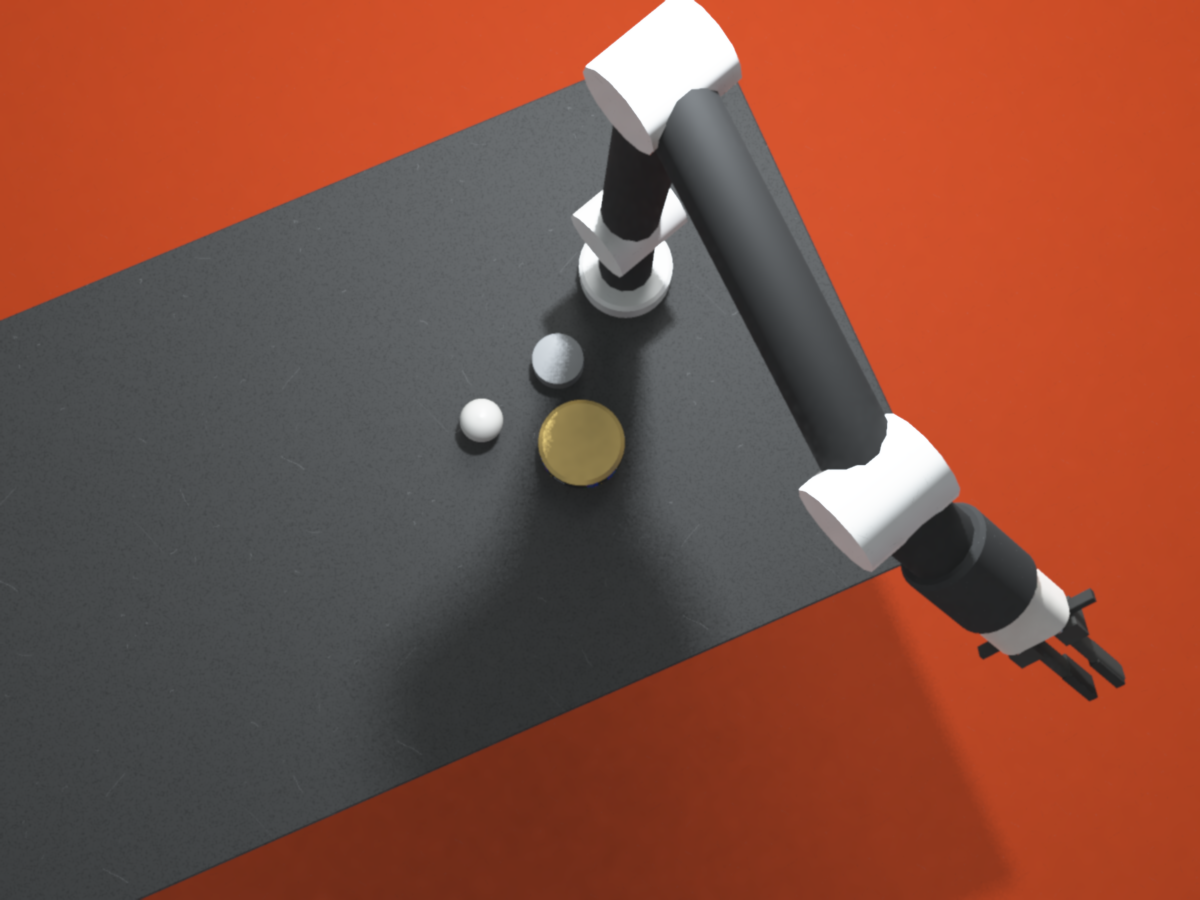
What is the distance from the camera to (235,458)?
156.6cm

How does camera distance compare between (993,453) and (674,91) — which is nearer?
(674,91)

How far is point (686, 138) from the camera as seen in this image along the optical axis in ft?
3.30

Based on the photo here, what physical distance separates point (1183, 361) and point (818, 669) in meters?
0.74

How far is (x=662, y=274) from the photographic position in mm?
1559

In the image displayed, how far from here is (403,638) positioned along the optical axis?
60.64 inches

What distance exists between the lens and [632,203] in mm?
1251

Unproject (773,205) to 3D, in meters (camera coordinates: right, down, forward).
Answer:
(0.113, -0.159, 1.016)

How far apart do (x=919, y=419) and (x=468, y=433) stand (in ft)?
3.51

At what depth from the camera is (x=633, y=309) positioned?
5.108 ft

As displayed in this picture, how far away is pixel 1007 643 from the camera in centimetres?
110.7

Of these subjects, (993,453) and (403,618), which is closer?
(403,618)

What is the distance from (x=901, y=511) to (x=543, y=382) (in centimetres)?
63.3

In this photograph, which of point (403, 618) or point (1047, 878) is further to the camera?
point (1047, 878)

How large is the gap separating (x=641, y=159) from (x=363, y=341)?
53.7 cm

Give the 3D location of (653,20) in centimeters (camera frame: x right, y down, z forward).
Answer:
(3.5, -27.7, 101.0)

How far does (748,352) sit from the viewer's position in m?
1.58

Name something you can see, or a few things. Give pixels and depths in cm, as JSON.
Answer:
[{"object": "ball", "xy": [481, 420], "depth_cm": 152.9}, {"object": "cap", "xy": [558, 361], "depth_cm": 155.4}]
